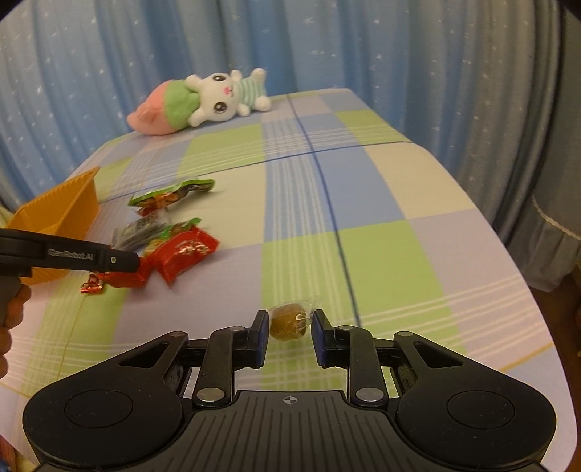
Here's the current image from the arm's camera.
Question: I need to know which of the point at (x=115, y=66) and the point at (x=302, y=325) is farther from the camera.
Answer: point at (x=115, y=66)

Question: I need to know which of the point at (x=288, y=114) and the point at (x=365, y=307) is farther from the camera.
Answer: point at (x=288, y=114)

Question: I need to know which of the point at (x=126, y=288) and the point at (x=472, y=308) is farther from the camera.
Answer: point at (x=126, y=288)

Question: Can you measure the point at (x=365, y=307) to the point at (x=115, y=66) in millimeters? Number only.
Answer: 968

